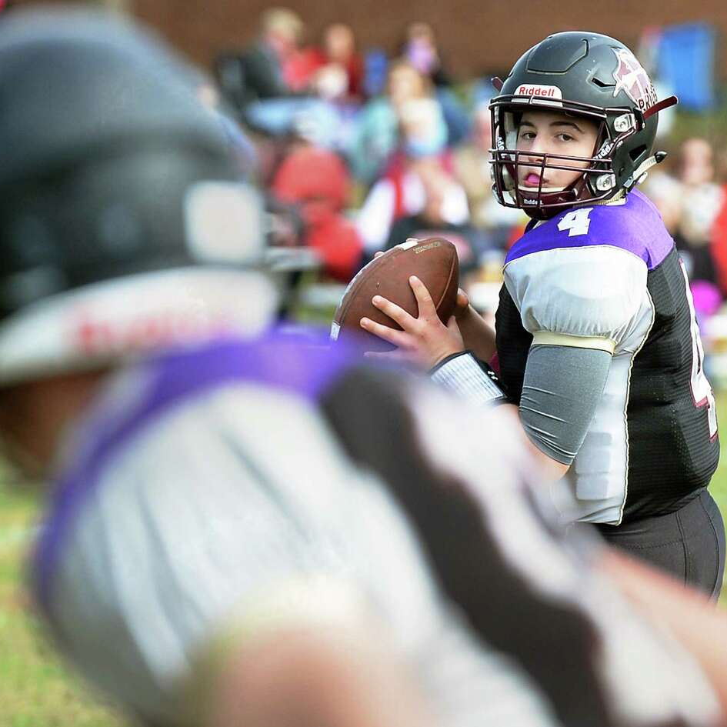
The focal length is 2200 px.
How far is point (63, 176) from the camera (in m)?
2.275
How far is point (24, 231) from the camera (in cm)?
227.7
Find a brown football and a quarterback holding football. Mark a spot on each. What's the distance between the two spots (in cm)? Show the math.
Brown football: pixel (397, 288), depth: about 383.5 cm
Quarterback holding football: pixel (592, 309), depth: about 361.4 cm
Offset in the image plane: about 31.6 cm
Depth offset = 383.5 - 361.4 = 22.1 cm
Total distance = sqrt(offset in the image plane^2 + depth offset^2) = sqrt(31.6^2 + 22.1^2) = 38.6 cm
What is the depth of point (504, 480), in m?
2.316
